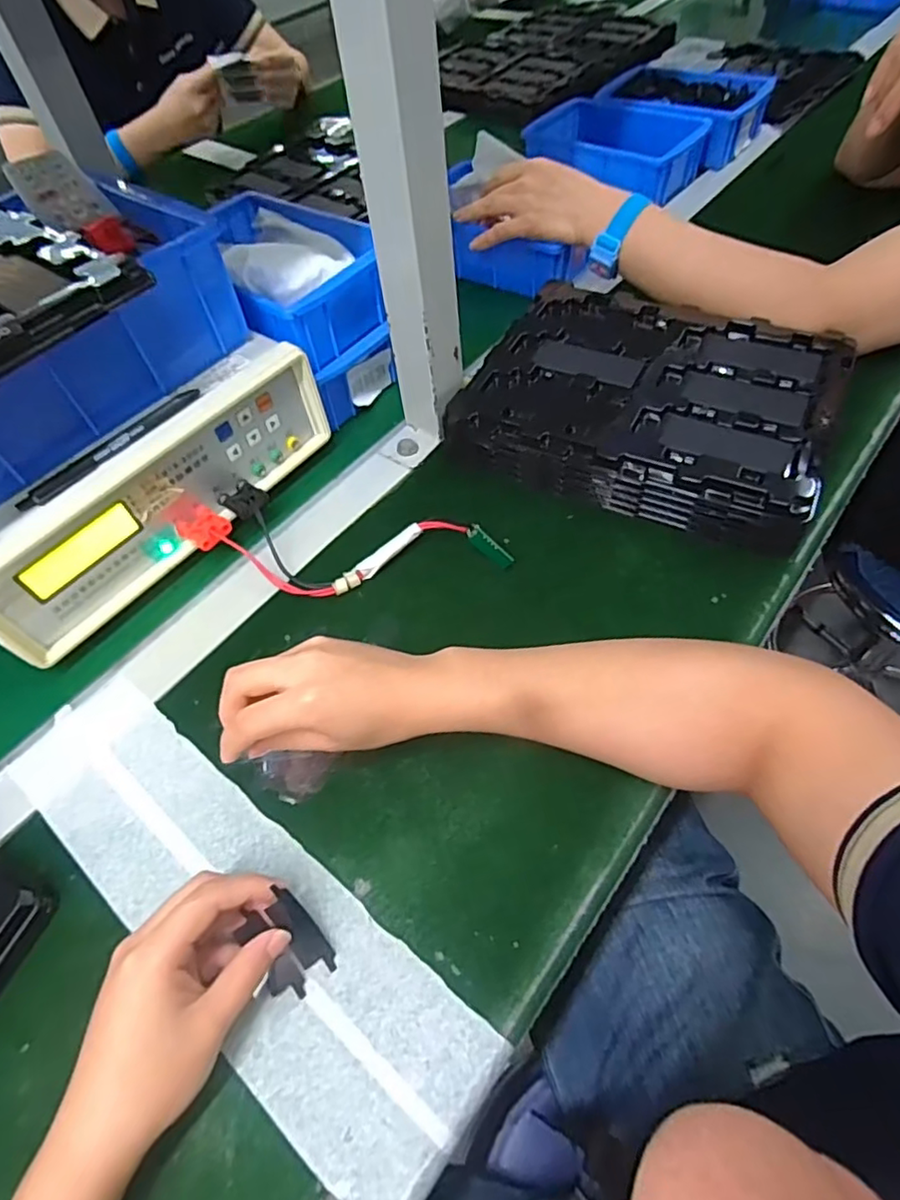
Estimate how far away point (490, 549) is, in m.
0.44
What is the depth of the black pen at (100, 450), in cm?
41.0
